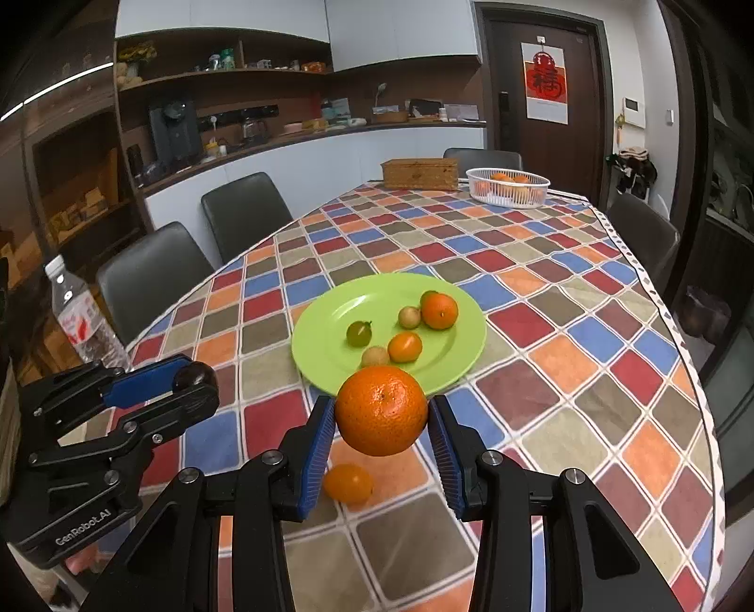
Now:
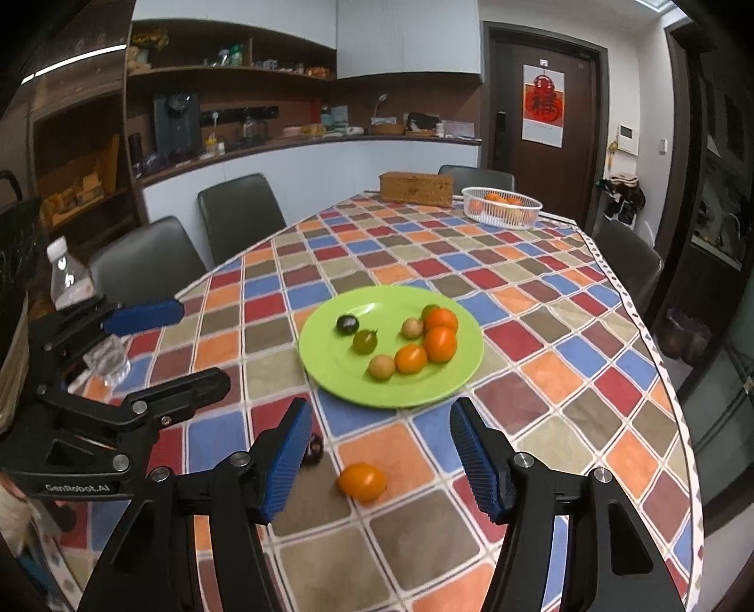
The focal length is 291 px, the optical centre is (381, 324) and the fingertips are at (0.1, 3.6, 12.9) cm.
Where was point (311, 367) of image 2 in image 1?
[302, 365]
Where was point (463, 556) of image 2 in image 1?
[456, 565]
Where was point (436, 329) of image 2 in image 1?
[433, 317]
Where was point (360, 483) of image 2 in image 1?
[345, 486]
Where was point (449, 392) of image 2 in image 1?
[447, 384]
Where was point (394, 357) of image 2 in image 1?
[387, 347]
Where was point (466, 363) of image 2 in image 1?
[467, 352]
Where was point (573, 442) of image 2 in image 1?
[586, 436]
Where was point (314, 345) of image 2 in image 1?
[306, 341]
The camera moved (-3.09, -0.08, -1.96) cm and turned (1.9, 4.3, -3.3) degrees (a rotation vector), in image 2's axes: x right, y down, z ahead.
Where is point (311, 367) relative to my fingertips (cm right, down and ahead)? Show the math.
Match in image 1: (302, 365)
Lens distortion: small
Without the rotation = (302, 365) rotated by (-1.9, -4.3, 3.3) degrees = (275, 371)
Parallax in x = 275 - 311 = -36 px
Pixels from centre = 275 - 381 = -106 px
Depth = (focal length * move right - pixels from centre * move ahead) / parallax = (291 * (-3.09) - (-106) * (-1.96)) / (-36) = (-899.19 - 207.76) / (-36) = -1106.95 / (-36) = 30.7 cm
Right of the camera ≈ -7.7 cm
Down from the camera ≈ 4.8 cm
Offset = (right, down, depth) - fingertips = (-7.7, 4.8, 30.7) - (0.1, 3.6, 12.9) = (-7.8, 1.2, 17.8) cm
Between the fingers? no
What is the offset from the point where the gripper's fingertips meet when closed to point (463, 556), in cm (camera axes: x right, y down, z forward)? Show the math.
Match in image 1: (456, 565)
Lens distortion: too large to triangulate
Depth ≈ 16.1 cm
Right of the camera ≈ 6.2 cm
Down from the camera ≈ 17.6 cm
Offset = (right, down, depth) - fingertips = (6.2, 17.6, 16.1) - (0.1, 3.6, 12.9) = (6.1, 14.0, 3.2) cm
Between the fingers? no
